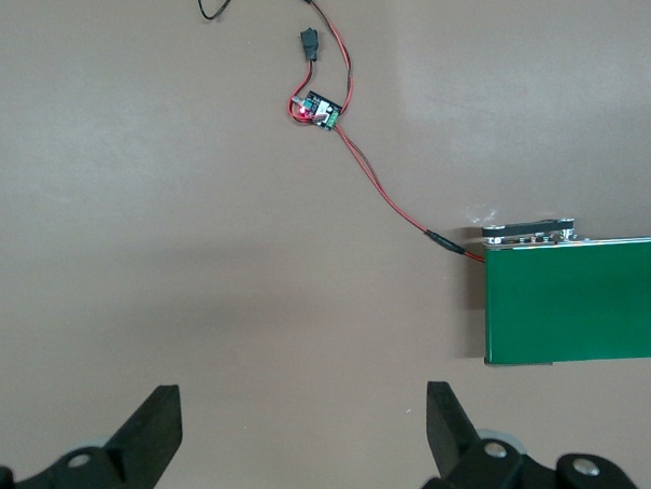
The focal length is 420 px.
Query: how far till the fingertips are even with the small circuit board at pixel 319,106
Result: Close to 0.400 meters.
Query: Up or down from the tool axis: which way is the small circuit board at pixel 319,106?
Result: Shift up.
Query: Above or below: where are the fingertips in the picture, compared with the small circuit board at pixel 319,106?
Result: In the picture, the fingertips are below the small circuit board at pixel 319,106.
